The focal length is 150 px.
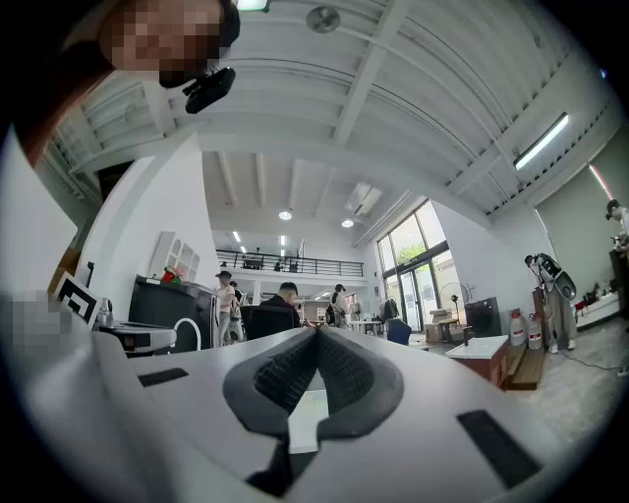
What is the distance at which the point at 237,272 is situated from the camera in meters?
6.19

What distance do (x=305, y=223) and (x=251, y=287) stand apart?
4.10 m

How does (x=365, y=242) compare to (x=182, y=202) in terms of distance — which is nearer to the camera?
(x=182, y=202)

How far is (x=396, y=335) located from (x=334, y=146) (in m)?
2.55

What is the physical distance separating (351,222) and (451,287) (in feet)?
16.00

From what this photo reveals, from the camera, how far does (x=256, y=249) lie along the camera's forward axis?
6.93m

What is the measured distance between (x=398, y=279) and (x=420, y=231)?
2.17 meters

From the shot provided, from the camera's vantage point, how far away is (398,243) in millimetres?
6054

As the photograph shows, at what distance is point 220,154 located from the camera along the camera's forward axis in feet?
13.37

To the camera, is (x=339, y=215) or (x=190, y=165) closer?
(x=190, y=165)

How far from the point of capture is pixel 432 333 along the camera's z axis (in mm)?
3317

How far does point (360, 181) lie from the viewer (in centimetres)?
527.3

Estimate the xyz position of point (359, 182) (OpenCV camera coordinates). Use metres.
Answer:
(1.581, -2.762, 5.307)

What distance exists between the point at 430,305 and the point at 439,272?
1.16 metres

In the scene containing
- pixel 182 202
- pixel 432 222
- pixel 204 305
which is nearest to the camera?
pixel 204 305

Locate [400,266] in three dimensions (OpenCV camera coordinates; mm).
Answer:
(3453, 541, 5778)

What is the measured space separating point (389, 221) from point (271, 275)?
5811 millimetres

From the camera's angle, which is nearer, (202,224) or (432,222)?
(202,224)

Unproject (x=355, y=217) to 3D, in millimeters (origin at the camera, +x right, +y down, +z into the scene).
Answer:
(1809, -1766, 7025)

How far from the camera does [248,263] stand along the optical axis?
21.870ft

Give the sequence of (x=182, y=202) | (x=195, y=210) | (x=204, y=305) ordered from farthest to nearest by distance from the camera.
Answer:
(x=195, y=210) → (x=182, y=202) → (x=204, y=305)

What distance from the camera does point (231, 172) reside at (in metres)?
4.99

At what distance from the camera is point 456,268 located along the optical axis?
3243 millimetres
